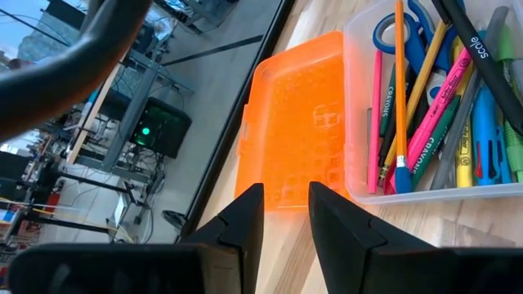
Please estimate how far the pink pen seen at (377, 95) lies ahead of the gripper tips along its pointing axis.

~169 millimeters

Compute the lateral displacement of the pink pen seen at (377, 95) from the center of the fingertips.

103 millimeters right

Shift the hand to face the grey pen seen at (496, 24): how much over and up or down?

164 millimeters right, 77 millimeters up

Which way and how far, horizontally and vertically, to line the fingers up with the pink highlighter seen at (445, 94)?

131 millimeters right, 26 millimeters up

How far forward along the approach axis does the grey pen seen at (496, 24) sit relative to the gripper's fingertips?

~121 millimeters

